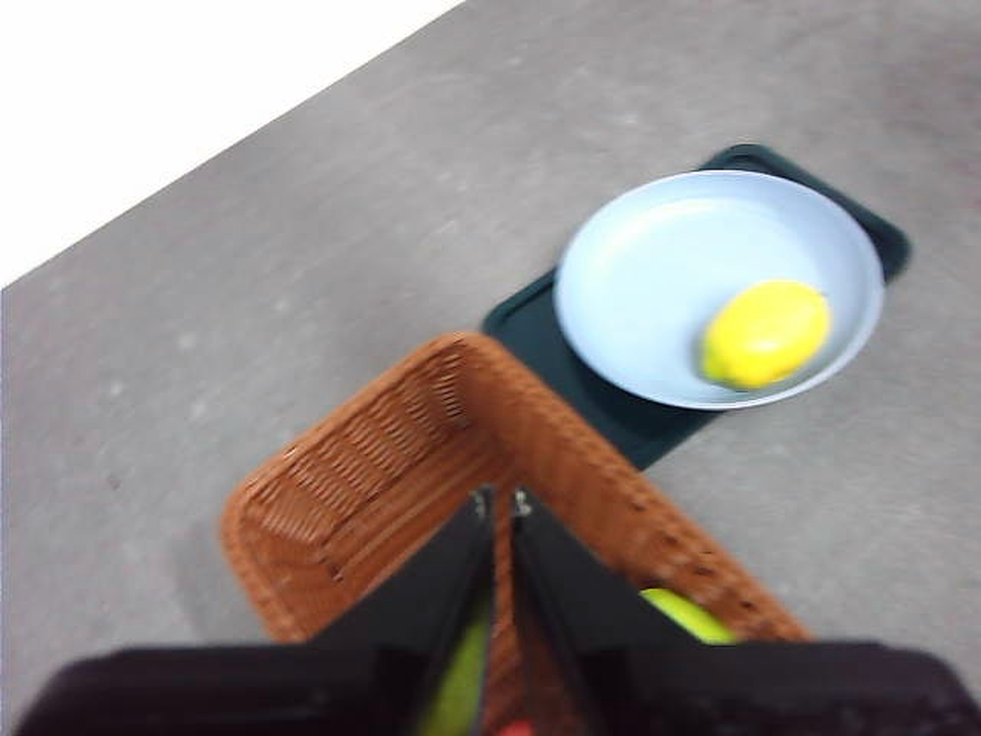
On the screen, which way vertically is the lemon from the basket at [353, 462]? Up or down?
Up.
For a robot that picked up the basket at [353, 462], which way would it carry it to reach the lemon, left or right in the frame?
Right.
Fingers open to 0.1 m. Is the lemon too wide for them?
Nope.
